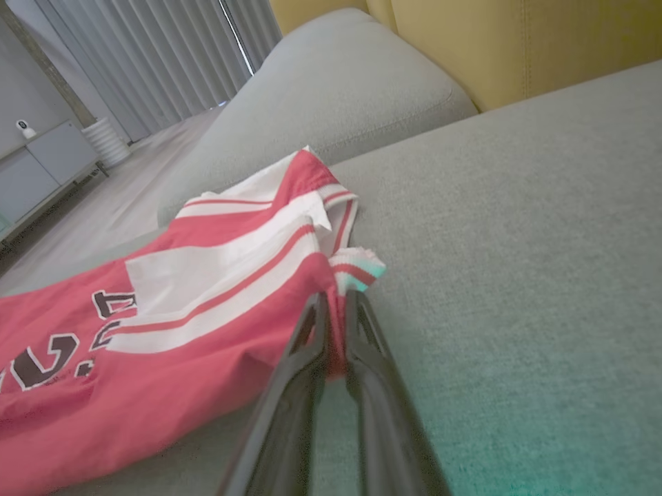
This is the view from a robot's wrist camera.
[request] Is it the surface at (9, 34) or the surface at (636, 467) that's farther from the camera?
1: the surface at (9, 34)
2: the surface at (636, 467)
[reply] 1: the surface at (9, 34)
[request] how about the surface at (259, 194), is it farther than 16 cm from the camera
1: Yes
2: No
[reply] 1: Yes
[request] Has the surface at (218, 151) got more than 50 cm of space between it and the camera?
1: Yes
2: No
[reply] 1: Yes
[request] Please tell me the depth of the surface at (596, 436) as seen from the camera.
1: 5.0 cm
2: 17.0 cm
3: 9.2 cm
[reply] 3: 9.2 cm
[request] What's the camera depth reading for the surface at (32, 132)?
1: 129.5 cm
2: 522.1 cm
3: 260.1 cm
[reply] 3: 260.1 cm
